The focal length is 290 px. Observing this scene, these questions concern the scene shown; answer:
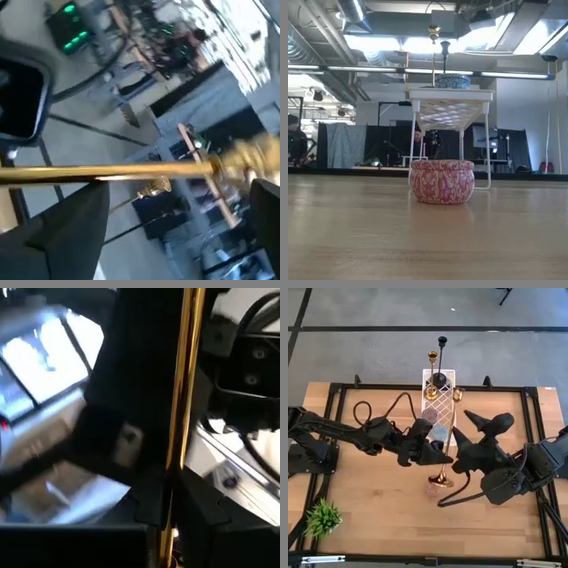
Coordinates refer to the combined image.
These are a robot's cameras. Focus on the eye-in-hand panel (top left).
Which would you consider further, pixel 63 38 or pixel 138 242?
pixel 63 38

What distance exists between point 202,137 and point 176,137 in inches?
22.67

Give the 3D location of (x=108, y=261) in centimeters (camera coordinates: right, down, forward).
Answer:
(-23.7, 92.6, 220.2)

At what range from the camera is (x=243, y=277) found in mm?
3209

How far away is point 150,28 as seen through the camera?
4.019m

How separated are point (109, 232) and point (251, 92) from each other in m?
2.660

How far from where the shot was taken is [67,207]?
0.080 metres

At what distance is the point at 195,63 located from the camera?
395.1 centimetres

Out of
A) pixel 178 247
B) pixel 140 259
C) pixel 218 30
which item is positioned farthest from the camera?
pixel 218 30

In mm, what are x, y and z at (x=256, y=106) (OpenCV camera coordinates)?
(1567, -450, 3793)

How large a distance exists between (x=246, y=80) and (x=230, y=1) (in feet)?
3.629

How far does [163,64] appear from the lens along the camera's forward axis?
156.20 inches

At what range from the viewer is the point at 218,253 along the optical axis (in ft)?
10.166

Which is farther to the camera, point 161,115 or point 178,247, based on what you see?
point 161,115

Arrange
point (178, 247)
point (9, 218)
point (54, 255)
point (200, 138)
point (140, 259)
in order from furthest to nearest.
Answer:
point (200, 138) > point (178, 247) > point (140, 259) > point (9, 218) > point (54, 255)

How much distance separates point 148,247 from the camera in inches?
110.33

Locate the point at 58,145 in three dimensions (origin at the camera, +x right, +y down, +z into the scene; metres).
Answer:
(-0.711, 0.051, 2.588)

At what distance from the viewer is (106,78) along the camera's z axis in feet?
13.128

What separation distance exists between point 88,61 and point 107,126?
958mm

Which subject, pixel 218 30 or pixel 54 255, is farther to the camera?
pixel 218 30

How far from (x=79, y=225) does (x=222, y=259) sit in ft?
11.147

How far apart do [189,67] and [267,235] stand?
4056 millimetres

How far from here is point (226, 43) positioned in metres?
3.926
